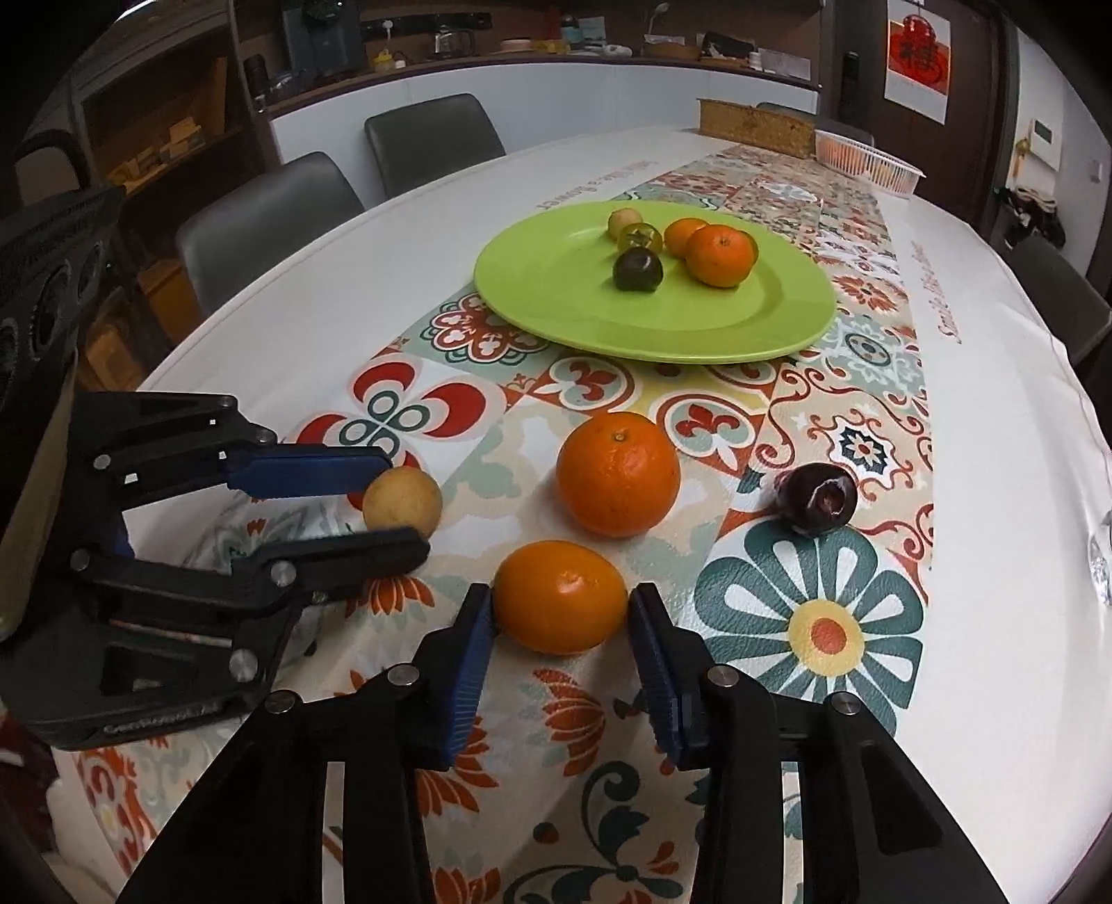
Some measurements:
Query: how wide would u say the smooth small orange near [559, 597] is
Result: 35 mm
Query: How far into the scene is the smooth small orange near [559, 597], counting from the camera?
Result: 103 mm
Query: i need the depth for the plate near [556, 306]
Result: 213 mm
